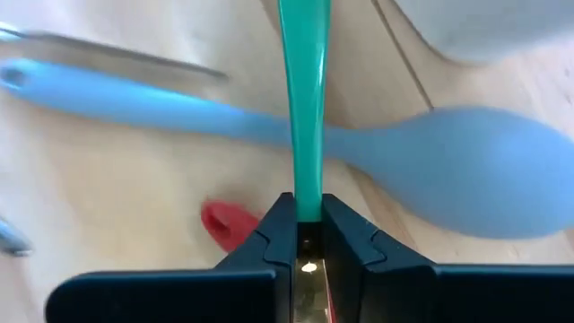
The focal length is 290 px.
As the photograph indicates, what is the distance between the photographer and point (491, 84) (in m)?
0.13

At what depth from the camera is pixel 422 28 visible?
0.13 meters

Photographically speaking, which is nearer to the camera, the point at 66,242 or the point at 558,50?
the point at 558,50

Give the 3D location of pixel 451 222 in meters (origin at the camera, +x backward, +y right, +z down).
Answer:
(-0.127, 0.072, 0.027)

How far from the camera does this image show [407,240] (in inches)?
5.20

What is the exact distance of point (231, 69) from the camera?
140mm

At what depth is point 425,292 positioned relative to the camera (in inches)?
1.54

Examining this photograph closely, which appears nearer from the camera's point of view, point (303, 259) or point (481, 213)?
point (303, 259)

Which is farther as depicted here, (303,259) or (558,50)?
(558,50)

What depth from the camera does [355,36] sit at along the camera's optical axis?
0.435ft

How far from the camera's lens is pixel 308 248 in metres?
0.09

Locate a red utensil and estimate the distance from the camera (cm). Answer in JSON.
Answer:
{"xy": [226, 222], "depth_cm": 13.2}

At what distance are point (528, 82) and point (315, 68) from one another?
0.338 feet

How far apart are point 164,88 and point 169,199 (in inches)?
2.17

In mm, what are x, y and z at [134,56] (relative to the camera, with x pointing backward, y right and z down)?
(-146, -76, -52)

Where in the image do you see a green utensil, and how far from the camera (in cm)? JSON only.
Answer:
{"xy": [304, 99], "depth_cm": 8.7}

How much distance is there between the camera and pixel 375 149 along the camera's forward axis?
0.13 meters

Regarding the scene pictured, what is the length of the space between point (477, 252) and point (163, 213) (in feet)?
0.49

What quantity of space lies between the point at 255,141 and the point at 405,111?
0.07 m
